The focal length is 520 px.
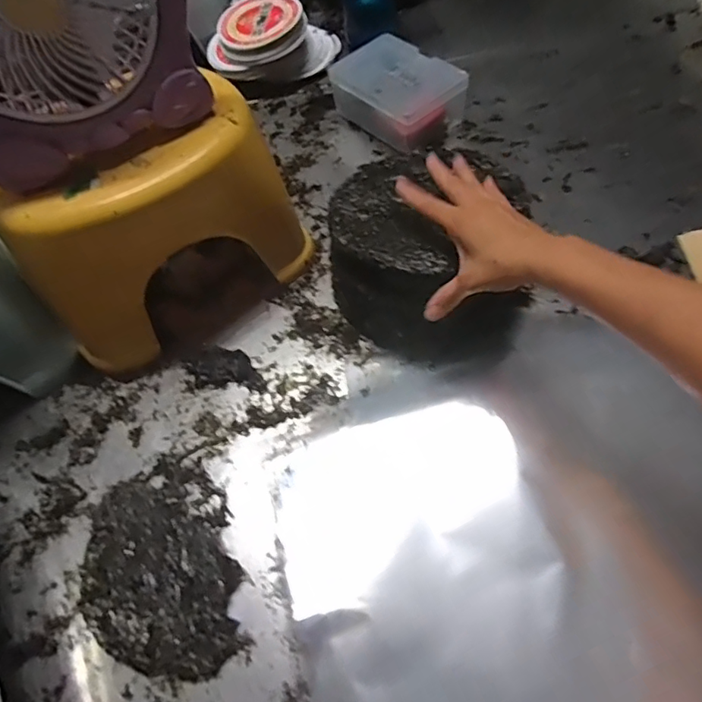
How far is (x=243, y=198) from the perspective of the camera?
1.806 ft

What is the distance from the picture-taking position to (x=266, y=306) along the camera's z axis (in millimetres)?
622

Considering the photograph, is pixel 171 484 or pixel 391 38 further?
pixel 391 38

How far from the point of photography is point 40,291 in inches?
21.51

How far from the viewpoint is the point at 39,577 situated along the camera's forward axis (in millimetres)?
492

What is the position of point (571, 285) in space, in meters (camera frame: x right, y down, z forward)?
(0.162, -0.048, 0.371)

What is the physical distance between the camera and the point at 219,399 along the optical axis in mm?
563

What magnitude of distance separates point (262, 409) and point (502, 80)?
25.68 inches

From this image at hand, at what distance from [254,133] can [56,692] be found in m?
0.53

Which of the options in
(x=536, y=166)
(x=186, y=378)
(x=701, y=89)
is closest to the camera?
(x=186, y=378)

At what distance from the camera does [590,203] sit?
65.5cm

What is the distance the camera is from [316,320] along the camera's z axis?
1.990 ft

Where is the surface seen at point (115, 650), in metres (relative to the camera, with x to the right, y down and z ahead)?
(-0.190, 0.243, 0.442)

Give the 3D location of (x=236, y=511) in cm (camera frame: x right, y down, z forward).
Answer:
(-10.6, 15.0, 50.0)

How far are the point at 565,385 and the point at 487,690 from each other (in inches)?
11.01

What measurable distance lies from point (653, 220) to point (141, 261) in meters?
0.60

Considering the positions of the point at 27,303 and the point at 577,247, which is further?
the point at 27,303

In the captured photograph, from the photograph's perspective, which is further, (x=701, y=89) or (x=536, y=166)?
(x=701, y=89)

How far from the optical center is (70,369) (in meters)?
0.60

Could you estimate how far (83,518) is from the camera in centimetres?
51.5

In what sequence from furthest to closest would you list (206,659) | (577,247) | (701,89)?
(701,89)
(206,659)
(577,247)

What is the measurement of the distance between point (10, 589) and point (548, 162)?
2.560ft

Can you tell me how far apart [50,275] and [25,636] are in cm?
31.8
